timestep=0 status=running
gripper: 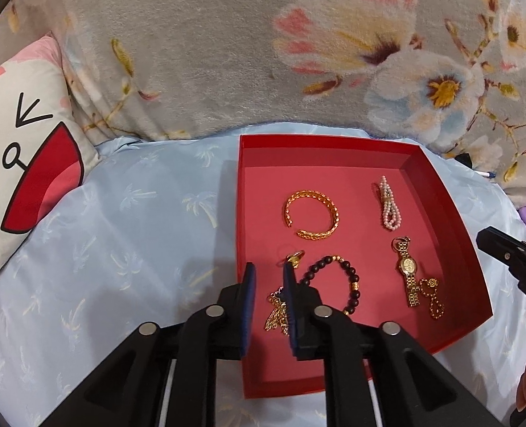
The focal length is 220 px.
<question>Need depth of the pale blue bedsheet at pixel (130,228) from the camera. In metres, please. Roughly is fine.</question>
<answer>0.22 metres.</answer>
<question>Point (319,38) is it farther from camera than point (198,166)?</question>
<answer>No.</answer>
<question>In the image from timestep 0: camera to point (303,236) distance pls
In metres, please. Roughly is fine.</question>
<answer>0.22 metres.</answer>
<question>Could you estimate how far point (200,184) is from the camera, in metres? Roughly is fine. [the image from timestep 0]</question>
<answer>0.26 metres.</answer>
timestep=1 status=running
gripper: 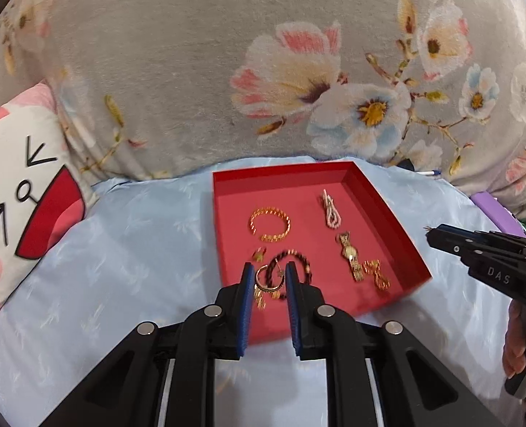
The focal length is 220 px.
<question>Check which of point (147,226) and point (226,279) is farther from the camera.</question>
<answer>Point (147,226).</answer>
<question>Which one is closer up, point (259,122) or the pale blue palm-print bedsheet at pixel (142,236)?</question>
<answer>The pale blue palm-print bedsheet at pixel (142,236).</answer>
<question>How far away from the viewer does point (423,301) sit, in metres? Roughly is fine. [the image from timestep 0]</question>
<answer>0.18 metres.</answer>
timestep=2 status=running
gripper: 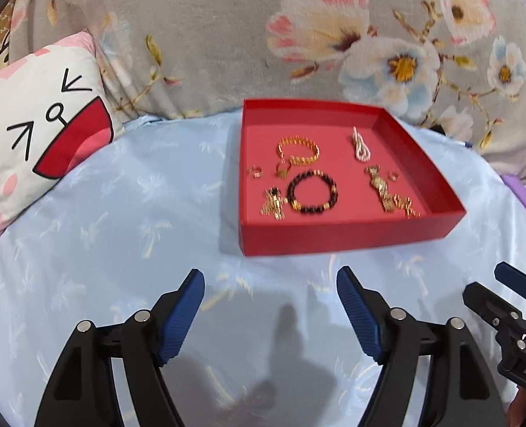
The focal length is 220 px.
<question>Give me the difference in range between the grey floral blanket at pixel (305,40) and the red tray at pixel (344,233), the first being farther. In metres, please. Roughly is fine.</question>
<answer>0.12 metres.</answer>
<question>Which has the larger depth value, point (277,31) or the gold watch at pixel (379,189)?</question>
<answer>Point (277,31).</answer>
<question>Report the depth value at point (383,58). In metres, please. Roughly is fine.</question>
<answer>0.29 metres.</answer>
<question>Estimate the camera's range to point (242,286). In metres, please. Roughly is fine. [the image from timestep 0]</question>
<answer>0.10 metres.</answer>
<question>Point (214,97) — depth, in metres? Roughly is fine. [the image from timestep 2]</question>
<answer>0.40 metres.</answer>
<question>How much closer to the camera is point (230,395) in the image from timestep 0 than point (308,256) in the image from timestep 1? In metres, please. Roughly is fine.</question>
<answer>0.16 metres.</answer>
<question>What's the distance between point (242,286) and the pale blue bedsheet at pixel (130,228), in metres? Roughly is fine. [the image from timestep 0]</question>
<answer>0.18 metres.</answer>
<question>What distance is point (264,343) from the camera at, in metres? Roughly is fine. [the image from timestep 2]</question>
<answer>0.14 metres.</answer>
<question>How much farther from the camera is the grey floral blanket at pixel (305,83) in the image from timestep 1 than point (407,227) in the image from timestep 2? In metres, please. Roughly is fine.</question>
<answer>0.15 metres.</answer>
